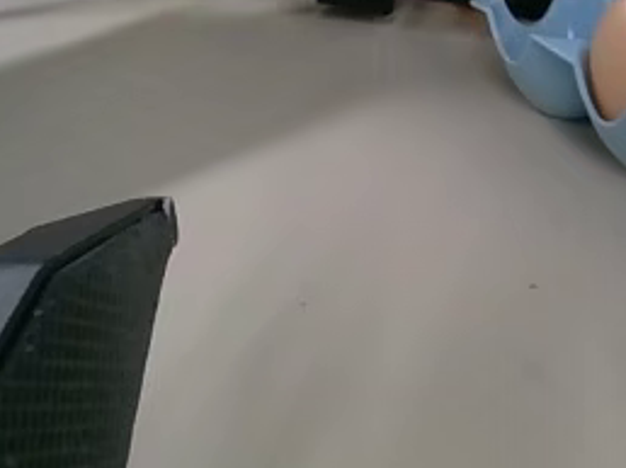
Question: In three-dimensional space, how far apart are the spot at pixel column 430, row 32 and the spot at pixel column 122, row 246 (cm)? Roughly is fine.
Answer: 29 cm.

Question: i need the depth for the spot at pixel column 505, row 161
Measure in cm. Roughly is fine.
Answer: 28 cm.

Question: What distance separates the spot at pixel column 122, row 246 from the camera (cm)? Roughly is fine.
Answer: 9 cm.

Question: I'm wondering how far the spot at pixel column 222, row 234 is from the spot at pixel column 484, row 280. Measure in cm. Roughly is fine.
Answer: 7 cm.

Question: the depth at the spot at pixel column 430, row 32 (cm)? Roughly is fine.
Answer: 37 cm.

